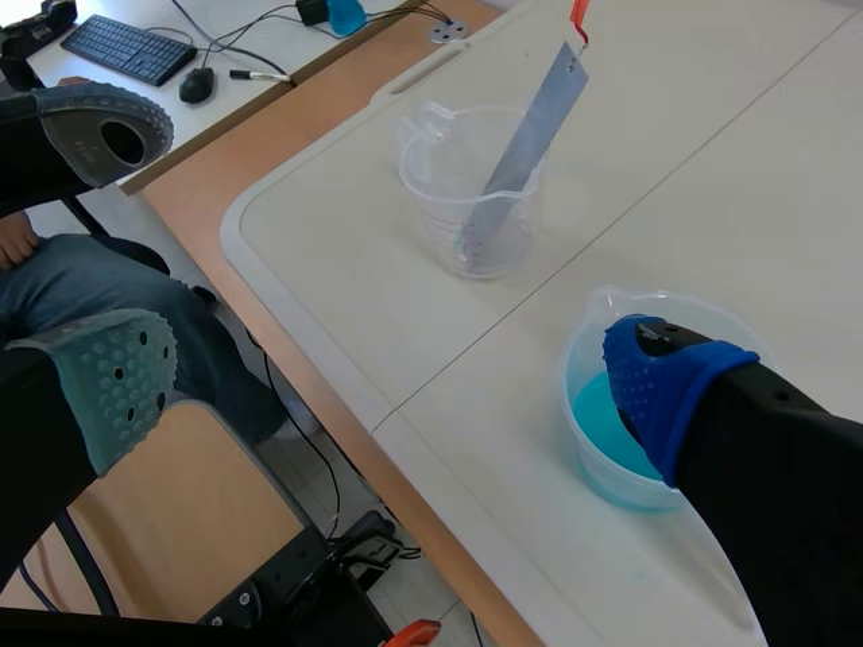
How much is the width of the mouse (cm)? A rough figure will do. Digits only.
6
